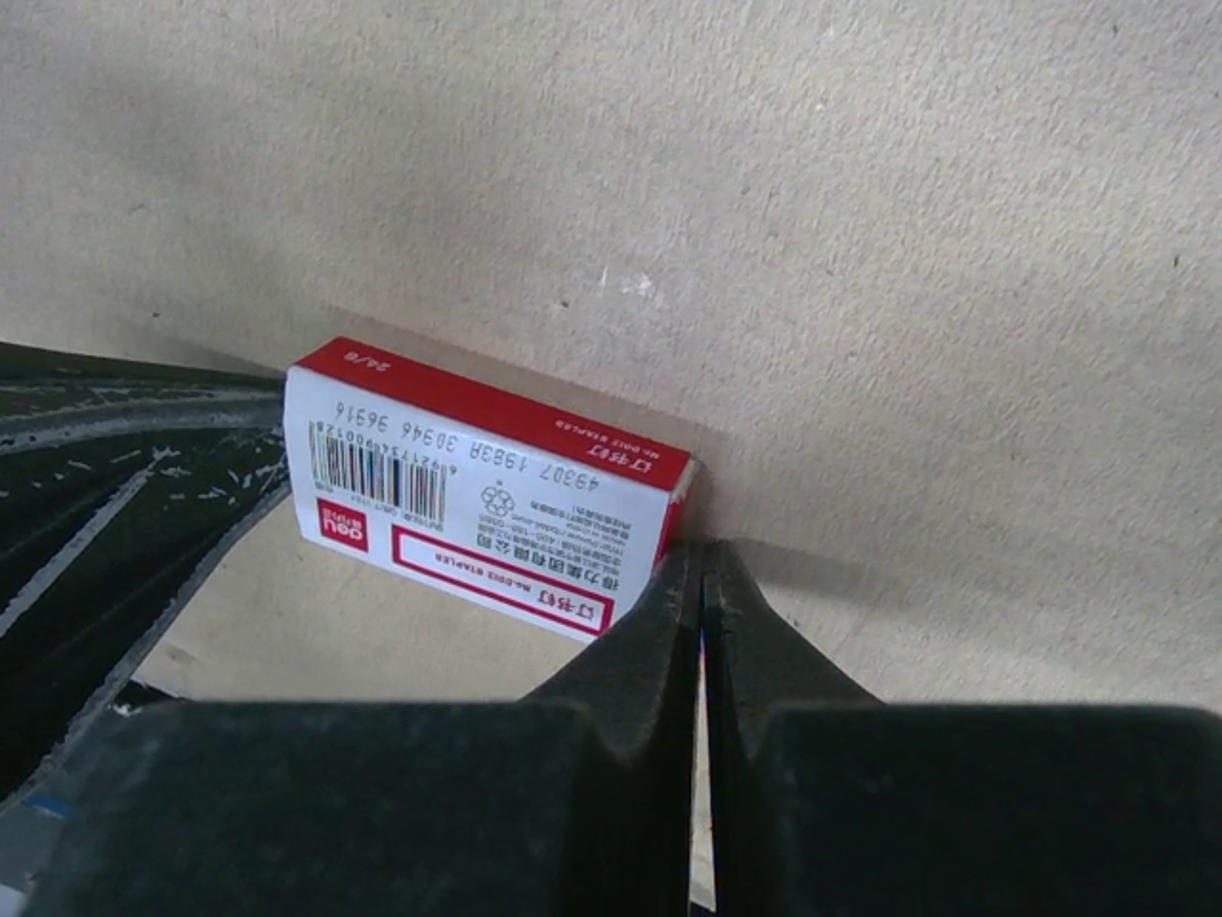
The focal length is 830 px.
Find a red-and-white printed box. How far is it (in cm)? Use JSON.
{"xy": [489, 495], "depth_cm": 14.0}
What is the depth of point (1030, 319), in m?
0.12
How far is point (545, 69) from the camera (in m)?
0.12
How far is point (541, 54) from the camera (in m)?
0.12
